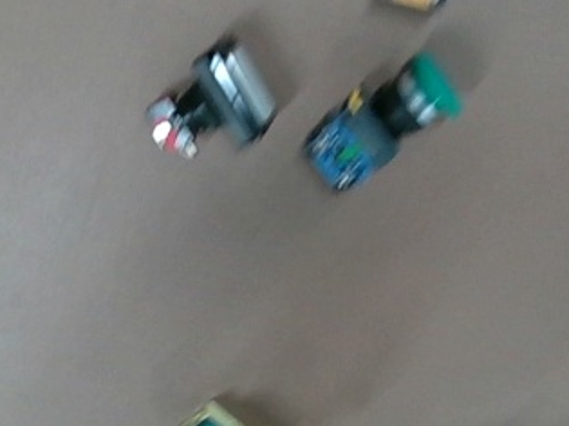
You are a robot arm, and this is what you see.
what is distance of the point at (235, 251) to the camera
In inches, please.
About 16.5in.
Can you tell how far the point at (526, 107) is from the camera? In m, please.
About 0.373m.
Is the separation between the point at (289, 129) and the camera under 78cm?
Yes.
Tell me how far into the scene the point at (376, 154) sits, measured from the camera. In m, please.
About 0.358m.
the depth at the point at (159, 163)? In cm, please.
About 40.0cm.
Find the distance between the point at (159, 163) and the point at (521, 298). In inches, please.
About 9.0in.
